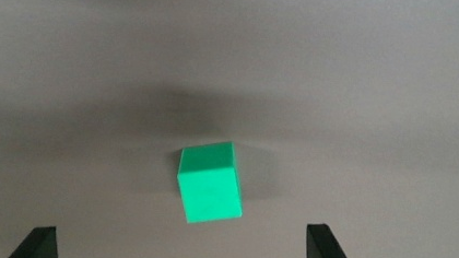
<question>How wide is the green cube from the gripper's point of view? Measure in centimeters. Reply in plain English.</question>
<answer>Approximately 3.7cm.</answer>
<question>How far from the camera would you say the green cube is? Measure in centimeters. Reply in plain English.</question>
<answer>Looks like 26.0cm.</answer>
